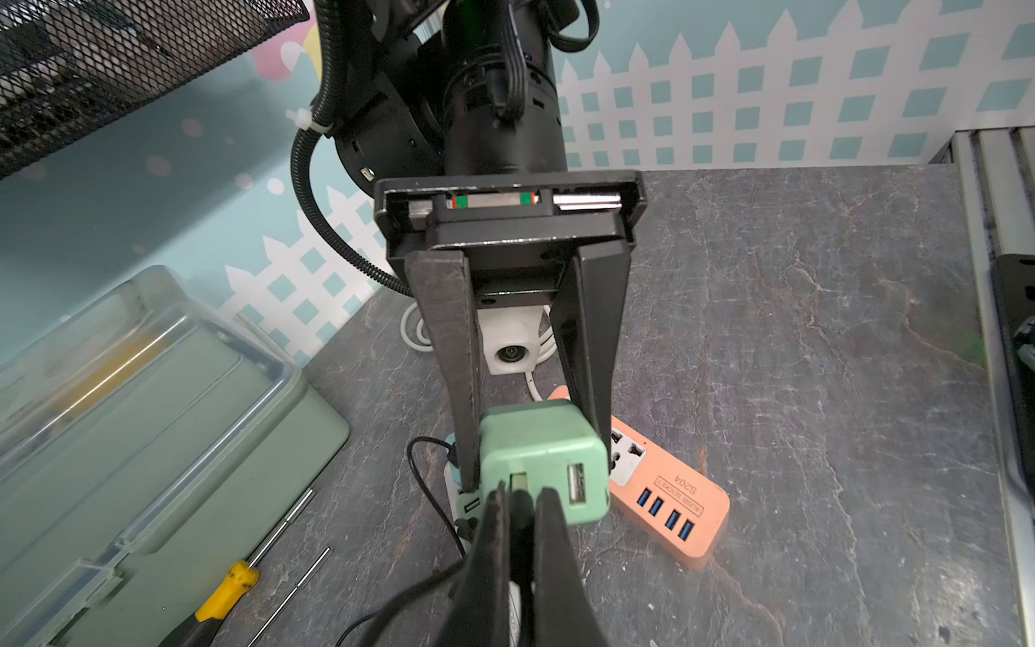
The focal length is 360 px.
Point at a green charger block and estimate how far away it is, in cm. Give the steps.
Location: (551, 475)
Opposite edges: (481, 464), (607, 461)
Apparent span = √((607 - 481)² + (464 - 461)²) = 126 px
Actual span ≈ 4.0 cm
Depth = focal length · actual span / apparent span = 360 · 4.0 / 126 = 11.4 cm
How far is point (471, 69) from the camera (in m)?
0.15
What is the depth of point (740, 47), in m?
0.47
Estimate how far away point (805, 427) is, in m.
0.28
